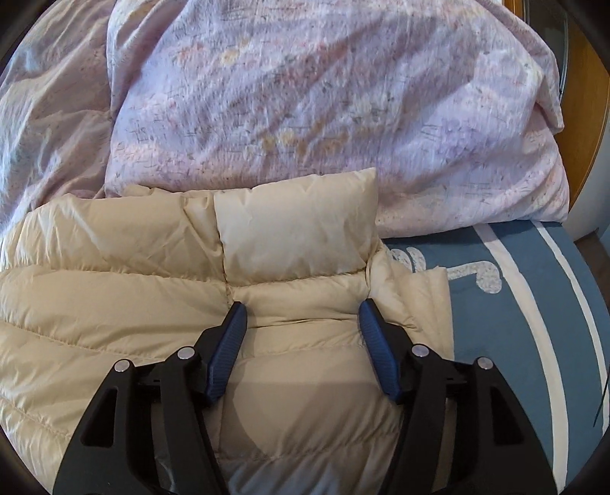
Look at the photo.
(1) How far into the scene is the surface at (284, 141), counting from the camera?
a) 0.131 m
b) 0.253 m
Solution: a
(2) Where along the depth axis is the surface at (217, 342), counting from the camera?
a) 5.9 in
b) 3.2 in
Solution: b
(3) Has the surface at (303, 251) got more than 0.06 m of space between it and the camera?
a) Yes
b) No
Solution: a
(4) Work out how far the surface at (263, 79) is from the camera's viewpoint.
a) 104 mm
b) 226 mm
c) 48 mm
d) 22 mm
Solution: a
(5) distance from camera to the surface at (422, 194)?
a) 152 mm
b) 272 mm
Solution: a
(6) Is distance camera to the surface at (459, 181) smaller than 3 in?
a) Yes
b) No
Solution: b
